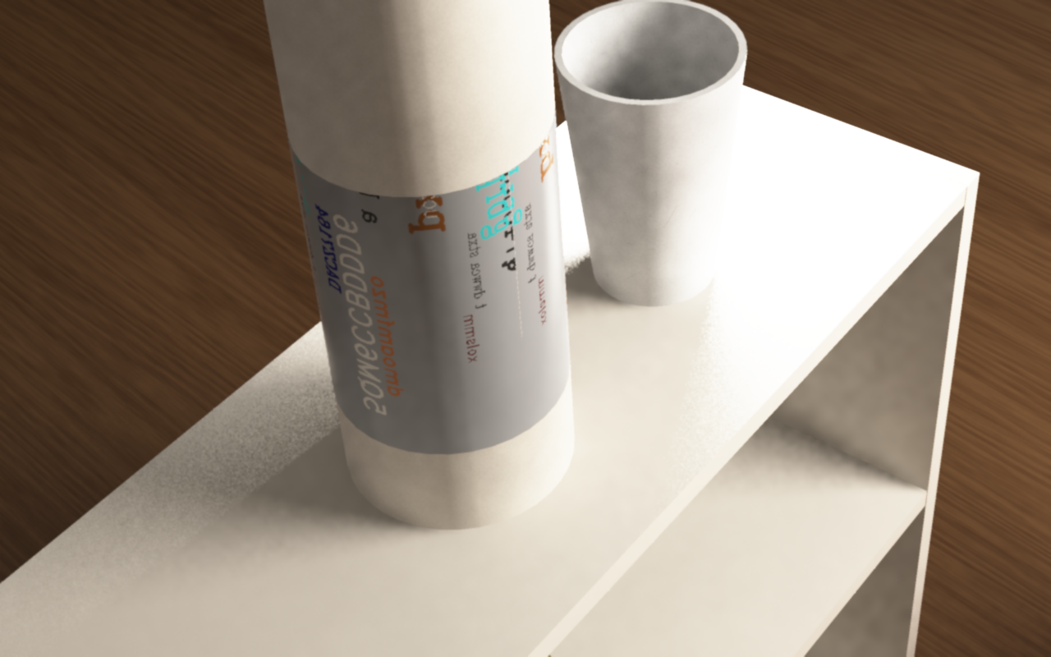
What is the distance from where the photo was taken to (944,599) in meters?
1.14

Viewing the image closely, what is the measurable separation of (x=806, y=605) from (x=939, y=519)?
337 mm

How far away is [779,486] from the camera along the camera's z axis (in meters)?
0.94

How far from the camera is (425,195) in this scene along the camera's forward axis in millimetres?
564

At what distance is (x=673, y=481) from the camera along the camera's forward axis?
2.228 ft

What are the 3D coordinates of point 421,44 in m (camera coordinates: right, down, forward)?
(-0.030, -0.082, 0.527)

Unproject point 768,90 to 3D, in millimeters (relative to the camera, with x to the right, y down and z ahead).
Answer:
(208, -204, 1560)

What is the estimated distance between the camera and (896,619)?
3.309ft

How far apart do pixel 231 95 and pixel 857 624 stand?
816 millimetres

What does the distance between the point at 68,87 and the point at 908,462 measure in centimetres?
96.8

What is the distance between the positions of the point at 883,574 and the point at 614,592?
0.595ft

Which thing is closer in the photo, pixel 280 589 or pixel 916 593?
pixel 280 589

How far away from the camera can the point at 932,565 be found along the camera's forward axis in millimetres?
1162

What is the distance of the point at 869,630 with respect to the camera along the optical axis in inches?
40.56

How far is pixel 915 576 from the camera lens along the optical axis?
97.7 centimetres

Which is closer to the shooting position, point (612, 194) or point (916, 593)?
point (612, 194)

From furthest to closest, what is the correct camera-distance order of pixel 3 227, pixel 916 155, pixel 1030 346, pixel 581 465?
pixel 3 227 > pixel 1030 346 > pixel 916 155 > pixel 581 465
